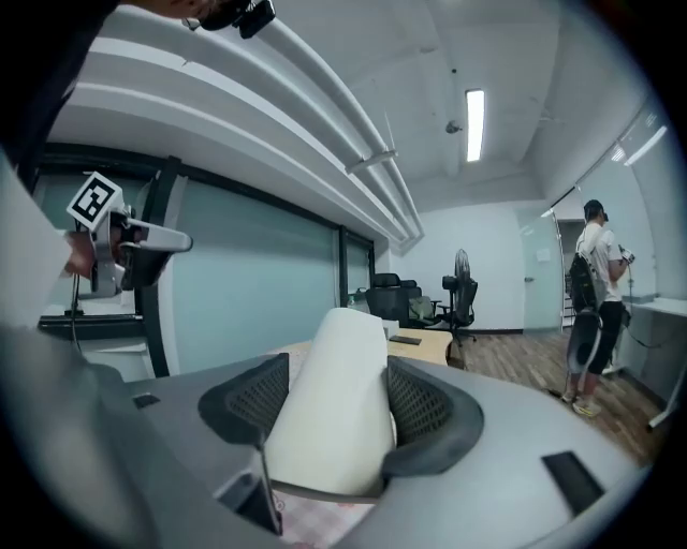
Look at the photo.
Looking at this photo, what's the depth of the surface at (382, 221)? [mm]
Its depth is about 2209 mm.
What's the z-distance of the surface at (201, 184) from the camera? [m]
Around 0.733 m.
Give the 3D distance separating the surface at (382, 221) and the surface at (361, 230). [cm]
Estimated: 43.6 cm.
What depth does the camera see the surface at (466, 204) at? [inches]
Close to 95.4 in.
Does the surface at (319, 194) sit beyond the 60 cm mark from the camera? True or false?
True.
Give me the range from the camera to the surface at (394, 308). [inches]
68.6 in from the camera.
